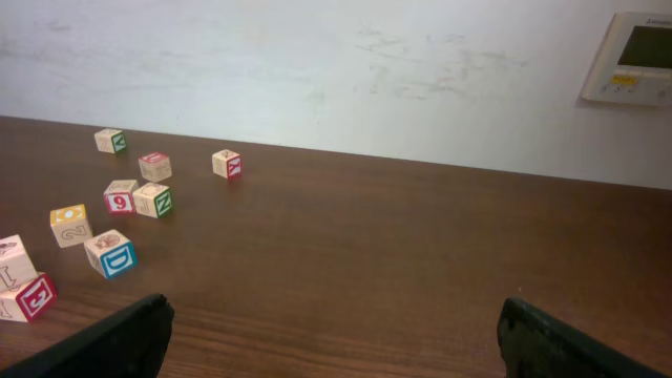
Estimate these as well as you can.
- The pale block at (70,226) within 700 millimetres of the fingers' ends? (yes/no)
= yes
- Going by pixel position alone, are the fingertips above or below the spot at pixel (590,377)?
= above
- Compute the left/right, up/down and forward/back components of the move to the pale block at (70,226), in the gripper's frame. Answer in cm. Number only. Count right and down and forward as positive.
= -28, 11, 23
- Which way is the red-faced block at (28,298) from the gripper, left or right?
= left
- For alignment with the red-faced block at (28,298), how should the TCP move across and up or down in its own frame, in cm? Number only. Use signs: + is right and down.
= -25, 12
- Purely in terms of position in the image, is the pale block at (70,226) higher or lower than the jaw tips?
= higher
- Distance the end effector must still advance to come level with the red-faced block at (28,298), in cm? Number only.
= 14
